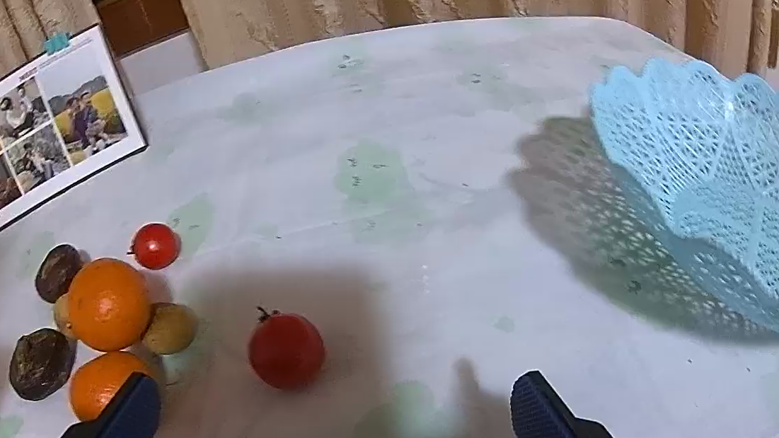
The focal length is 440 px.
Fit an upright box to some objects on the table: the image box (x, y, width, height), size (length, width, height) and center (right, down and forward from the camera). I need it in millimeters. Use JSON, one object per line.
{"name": "red cherry tomato", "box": [248, 309, 77, 81], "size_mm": [25, 24, 23], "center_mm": [-36, 52, 153]}

